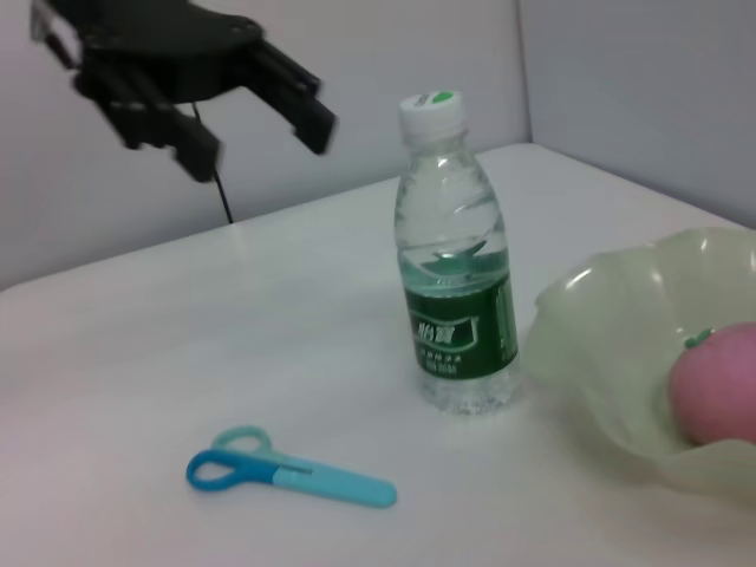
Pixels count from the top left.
In reality, the bottle is 58 millimeters wide.
The depth at the bottle is 368 millimeters.
In the real world, the longest dimension of the bottle is about 176 millimeters.
A string stretched from the bottle at (458, 297) to the scissors at (289, 477) would measure 130 millimeters.
Along the camera's viewing axis, the scissors are 377 millimeters out.
